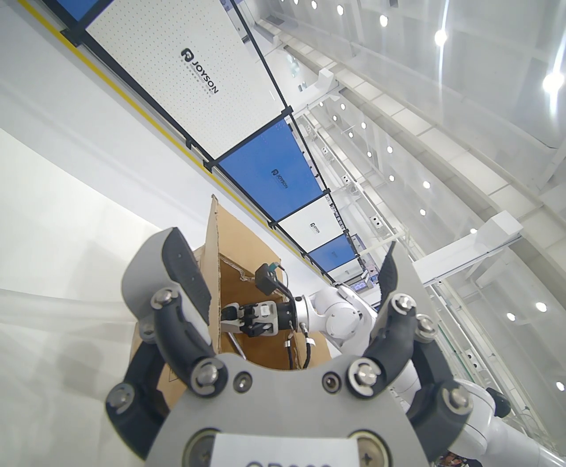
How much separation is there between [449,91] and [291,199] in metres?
7.007

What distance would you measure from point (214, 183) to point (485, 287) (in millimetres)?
9738

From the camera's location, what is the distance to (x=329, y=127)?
10423 millimetres

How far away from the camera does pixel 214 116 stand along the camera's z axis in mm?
2064

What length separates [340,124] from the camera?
10.400m

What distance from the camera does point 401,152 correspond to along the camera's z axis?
864.0 cm

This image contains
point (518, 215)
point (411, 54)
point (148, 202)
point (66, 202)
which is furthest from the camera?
point (411, 54)

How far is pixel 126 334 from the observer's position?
1.104 ft

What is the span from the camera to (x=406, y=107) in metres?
8.182

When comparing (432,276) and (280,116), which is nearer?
(280,116)

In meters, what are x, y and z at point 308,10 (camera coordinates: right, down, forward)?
(0.875, -10.108, 8.929)

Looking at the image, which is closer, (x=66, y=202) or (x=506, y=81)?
(x=66, y=202)

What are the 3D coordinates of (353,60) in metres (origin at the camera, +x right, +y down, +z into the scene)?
(2.712, -7.241, 8.476)

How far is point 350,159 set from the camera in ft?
32.304

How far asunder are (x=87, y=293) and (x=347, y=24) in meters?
11.424

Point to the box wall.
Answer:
(211, 283)

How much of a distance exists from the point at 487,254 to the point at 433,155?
12.631 ft

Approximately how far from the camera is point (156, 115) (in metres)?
1.950

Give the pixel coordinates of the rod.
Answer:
[237, 346]
